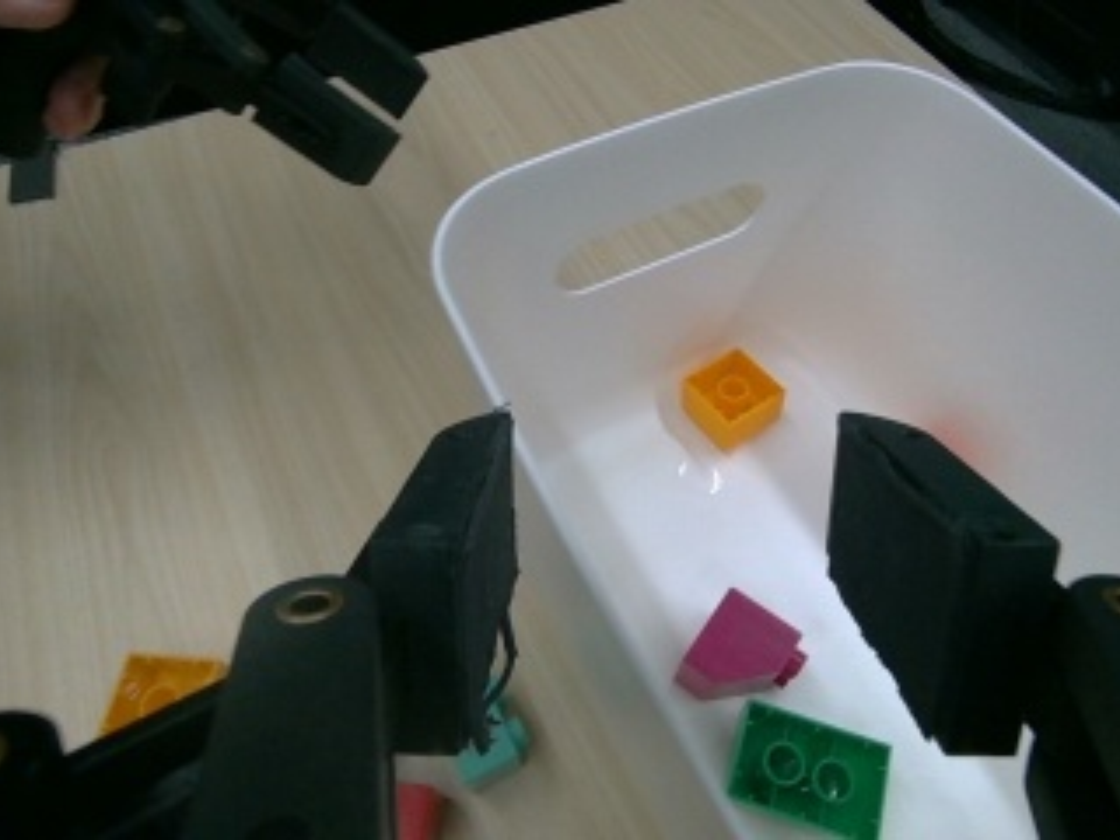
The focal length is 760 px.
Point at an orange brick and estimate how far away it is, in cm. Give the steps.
Location: (729, 397)
Opposite edges: (700, 368), (762, 430)
Size in pixels = √((762 - 700)² + (430 - 368)²) = 88 px
Actual size ≈ 3.7 cm
Depth = focal length × actual size / size in pixels = 760 × 3.7 / 88 = 32.0 cm
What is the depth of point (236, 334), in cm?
35.6
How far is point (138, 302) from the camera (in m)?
0.362
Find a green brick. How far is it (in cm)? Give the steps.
Location: (810, 768)
Opposite edges: (737, 748), (883, 797)
Size in pixels = √((883 - 737)² + (797 - 748)²) = 154 px
Actual size ≈ 4.7 cm
Depth = focal length × actual size / size in pixels = 760 × 4.7 / 154 = 23.2 cm
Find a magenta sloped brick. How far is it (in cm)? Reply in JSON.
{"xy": [743, 645], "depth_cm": 25.3}
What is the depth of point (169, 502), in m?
0.310
